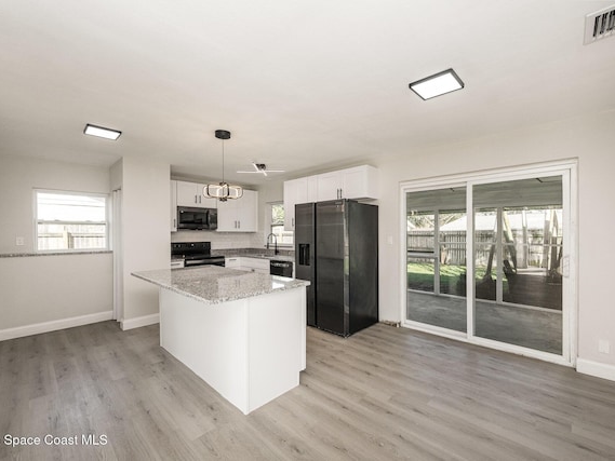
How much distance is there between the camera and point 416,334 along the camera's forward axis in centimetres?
390

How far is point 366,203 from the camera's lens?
14.5 feet

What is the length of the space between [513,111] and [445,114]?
59 cm

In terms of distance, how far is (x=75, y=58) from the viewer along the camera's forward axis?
6.03ft

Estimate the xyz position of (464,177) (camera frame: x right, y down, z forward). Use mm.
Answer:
(1903, -643, 3637)

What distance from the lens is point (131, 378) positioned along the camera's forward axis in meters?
2.77

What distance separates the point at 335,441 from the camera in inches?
76.5

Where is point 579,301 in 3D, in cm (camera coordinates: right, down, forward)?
(262, 69, 289)

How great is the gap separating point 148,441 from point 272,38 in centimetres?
262

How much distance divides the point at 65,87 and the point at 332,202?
9.36 feet

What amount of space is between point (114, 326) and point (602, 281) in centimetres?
583

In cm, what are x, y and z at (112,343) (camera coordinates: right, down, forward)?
(-239, 139, 365)

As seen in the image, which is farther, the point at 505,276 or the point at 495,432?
the point at 505,276

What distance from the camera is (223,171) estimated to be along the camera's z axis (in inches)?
195

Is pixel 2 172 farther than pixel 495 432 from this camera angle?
Yes

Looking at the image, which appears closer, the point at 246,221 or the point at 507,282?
the point at 507,282

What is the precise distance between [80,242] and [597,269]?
6401 mm

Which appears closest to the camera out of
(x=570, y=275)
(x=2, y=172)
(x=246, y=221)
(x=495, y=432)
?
(x=495, y=432)

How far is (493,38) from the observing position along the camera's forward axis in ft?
5.54

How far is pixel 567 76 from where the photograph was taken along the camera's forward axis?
211cm

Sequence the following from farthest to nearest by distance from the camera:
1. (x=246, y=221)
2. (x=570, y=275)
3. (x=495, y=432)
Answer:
(x=246, y=221) → (x=570, y=275) → (x=495, y=432)

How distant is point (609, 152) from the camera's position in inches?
108

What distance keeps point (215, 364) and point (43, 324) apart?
326cm
